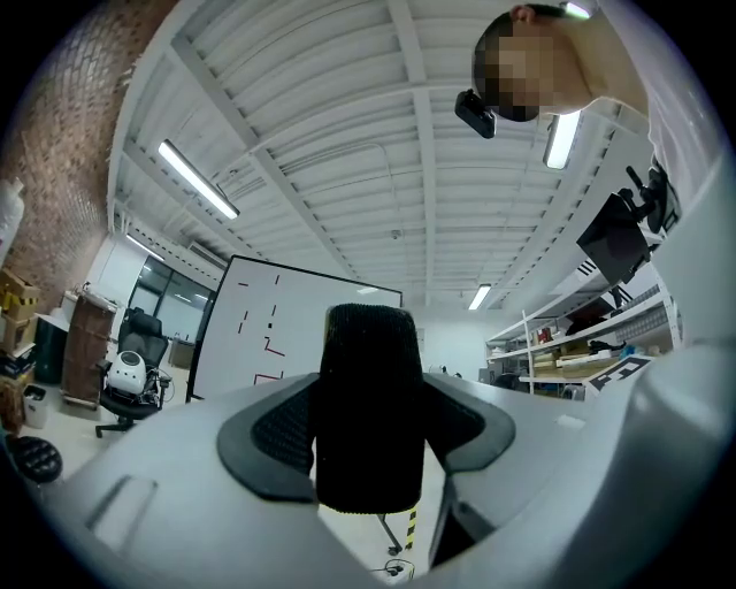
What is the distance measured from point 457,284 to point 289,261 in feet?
11.902

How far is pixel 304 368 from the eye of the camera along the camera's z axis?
2.924 feet

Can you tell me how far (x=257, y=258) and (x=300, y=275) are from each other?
3.021 meters

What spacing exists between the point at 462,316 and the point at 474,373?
142.4 centimetres

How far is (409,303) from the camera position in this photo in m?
4.479

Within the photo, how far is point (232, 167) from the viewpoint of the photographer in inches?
58.26

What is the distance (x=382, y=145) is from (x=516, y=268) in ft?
9.444

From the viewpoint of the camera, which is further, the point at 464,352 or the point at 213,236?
the point at 464,352

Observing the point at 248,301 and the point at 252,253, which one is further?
the point at 252,253

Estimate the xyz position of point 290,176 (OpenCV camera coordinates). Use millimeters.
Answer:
(-871, -1314, 1666)

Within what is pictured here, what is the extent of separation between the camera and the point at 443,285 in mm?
3645

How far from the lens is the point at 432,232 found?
79.46 inches

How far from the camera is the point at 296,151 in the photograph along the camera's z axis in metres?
1.390

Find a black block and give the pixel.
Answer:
(369, 414)

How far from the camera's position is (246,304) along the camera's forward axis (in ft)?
2.989

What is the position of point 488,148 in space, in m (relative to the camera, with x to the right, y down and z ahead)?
(1.107, -1.316, 1.127)

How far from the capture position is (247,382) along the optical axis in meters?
0.772

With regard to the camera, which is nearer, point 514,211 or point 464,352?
point 514,211
